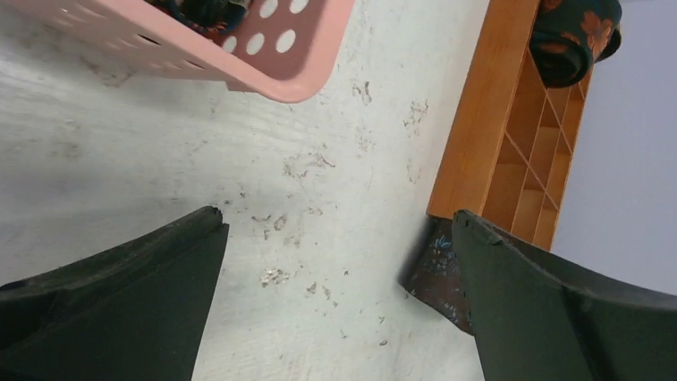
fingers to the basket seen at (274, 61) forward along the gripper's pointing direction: 2.4 centimeters
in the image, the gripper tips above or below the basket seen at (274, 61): below
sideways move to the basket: 1.9 centimeters left
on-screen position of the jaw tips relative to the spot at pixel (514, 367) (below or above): above
